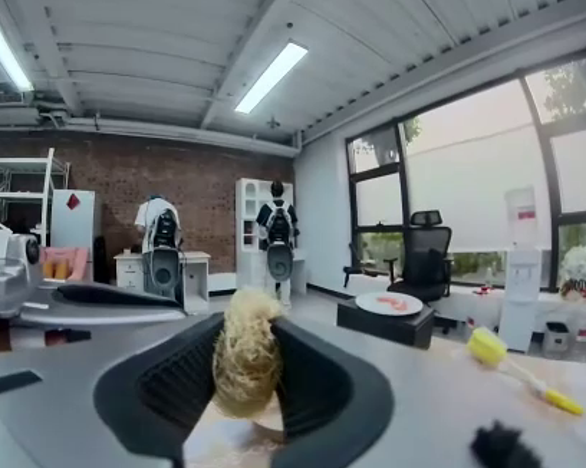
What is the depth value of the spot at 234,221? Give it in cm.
about 362.4 cm

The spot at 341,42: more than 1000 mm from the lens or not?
yes

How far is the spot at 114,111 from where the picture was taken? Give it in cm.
about 228.2 cm

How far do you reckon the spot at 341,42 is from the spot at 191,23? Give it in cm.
about 151.0 cm

